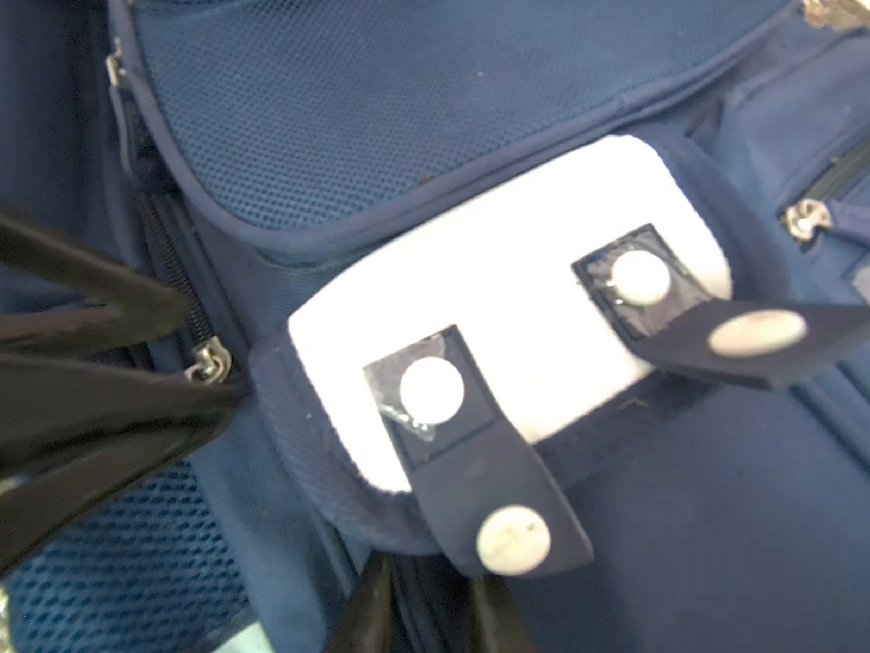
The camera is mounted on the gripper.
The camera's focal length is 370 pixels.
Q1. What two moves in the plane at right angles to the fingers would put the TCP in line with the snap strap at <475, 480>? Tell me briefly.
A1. 1.0 centimeters to the right and 2.8 centimeters up, roughly.

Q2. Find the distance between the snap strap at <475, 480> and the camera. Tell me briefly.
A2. 7.5 centimeters.

